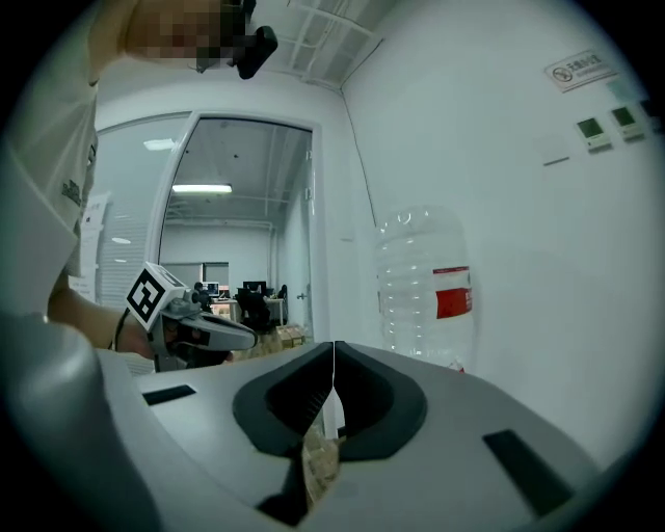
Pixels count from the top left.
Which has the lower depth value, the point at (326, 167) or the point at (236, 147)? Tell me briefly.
Closer: the point at (326, 167)
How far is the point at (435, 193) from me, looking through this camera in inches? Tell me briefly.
Somewhere near 20.0 inches.
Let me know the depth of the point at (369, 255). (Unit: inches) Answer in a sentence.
The depth is 35.2 inches.
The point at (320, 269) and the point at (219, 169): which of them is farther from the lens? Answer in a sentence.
The point at (219, 169) lies farther out.
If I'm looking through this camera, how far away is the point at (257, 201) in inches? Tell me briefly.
Estimated at 142.3 inches.
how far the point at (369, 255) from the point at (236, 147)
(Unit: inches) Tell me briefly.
Close to 130.9 inches.
